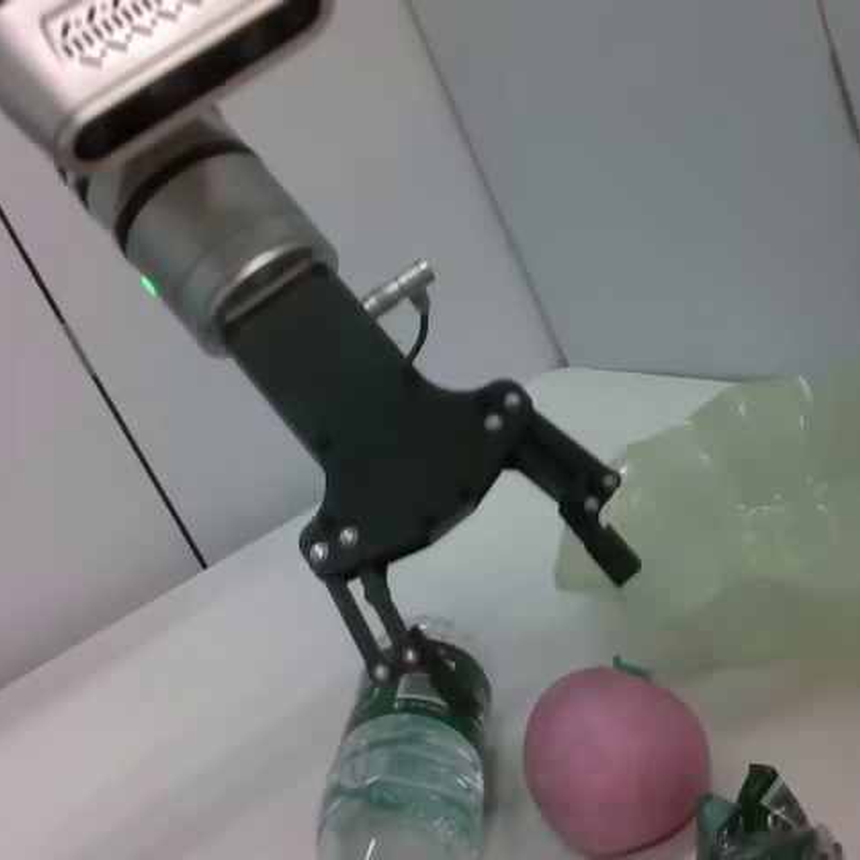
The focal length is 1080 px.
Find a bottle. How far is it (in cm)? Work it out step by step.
Position in the image: (402, 798)
Edges: (344, 737), (482, 746)
Span in the image = √((482 − 344)² + (746 − 737)²) = 138 px
Actual span ≈ 5.3 cm
Distance = focal length × actual span ÷ span in the image = 1080 × 5.3 ÷ 138 = 41.5 cm
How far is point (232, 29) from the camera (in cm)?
31.5
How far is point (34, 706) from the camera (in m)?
0.73
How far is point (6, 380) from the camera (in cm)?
82.1
